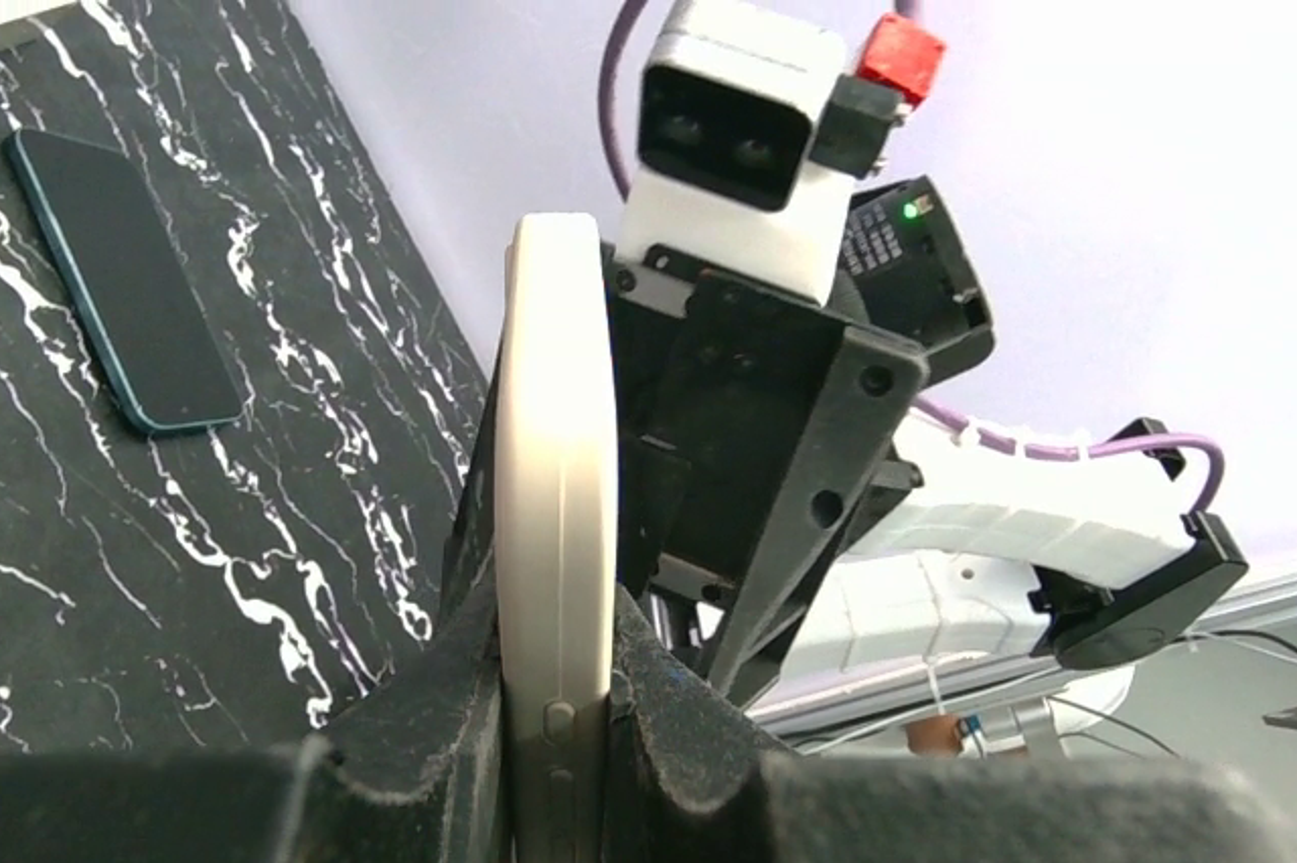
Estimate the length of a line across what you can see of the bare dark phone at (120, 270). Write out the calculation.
Physical span ≈ 15.0 cm
Opposite edges: (62, 137), (192, 434)
Span in pixels = √((192 − 62)² + (434 − 137)²) = 324 px
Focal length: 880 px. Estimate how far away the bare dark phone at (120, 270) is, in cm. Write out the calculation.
Depth = focal length × physical span ÷ span in pixels = 880 × 15.0 ÷ 324 = 40.7 cm
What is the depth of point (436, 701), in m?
0.090
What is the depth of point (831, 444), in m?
0.210
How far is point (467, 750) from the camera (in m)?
0.078
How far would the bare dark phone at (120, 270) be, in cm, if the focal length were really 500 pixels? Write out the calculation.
Depth = focal length × physical span ÷ span in pixels = 500 × 15.0 ÷ 324 = 23.1 cm
